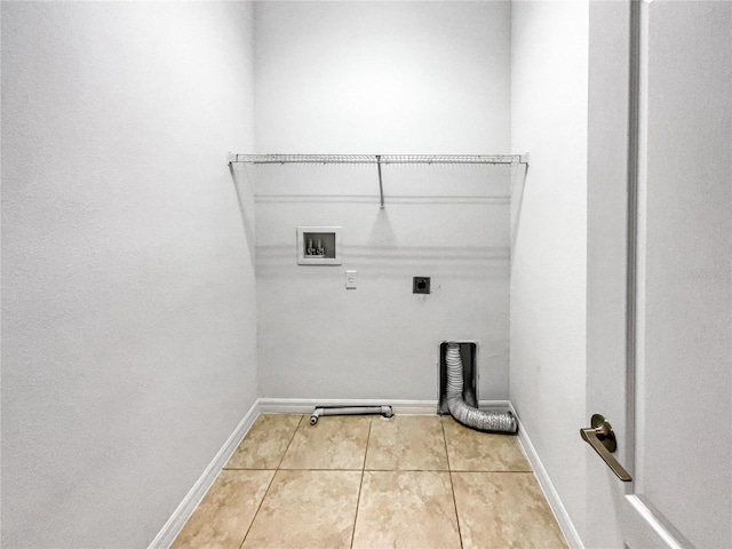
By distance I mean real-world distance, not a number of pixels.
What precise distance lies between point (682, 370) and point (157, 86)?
1.61 metres

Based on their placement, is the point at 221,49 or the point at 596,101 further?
the point at 221,49

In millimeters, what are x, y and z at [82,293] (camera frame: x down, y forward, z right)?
(52, 965, -773)

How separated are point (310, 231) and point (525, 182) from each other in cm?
125

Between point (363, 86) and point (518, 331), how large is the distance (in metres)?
1.73

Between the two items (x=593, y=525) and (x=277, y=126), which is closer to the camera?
(x=593, y=525)

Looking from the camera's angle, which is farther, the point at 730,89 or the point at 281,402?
the point at 281,402

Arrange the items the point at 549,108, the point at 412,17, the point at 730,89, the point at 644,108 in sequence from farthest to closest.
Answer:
the point at 412,17 > the point at 549,108 > the point at 644,108 > the point at 730,89

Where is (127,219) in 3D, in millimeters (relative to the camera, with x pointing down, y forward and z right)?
(-176, 1118, -755)

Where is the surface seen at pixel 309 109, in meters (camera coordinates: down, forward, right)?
(-1.01, 2.17, -0.35)

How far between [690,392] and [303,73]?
2.34 metres

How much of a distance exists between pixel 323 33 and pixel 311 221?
113 cm

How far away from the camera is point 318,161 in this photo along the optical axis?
1.95 meters

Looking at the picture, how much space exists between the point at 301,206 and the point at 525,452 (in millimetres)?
1855

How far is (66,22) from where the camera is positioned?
910 millimetres

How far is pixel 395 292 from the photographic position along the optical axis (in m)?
2.22

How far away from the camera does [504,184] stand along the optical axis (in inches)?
84.7

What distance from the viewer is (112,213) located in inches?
41.8

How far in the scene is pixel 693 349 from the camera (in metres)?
0.45

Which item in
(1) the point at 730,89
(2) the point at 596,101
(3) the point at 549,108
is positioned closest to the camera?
(1) the point at 730,89

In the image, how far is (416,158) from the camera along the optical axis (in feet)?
6.97

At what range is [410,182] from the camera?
7.13 ft

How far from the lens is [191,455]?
1.48 m
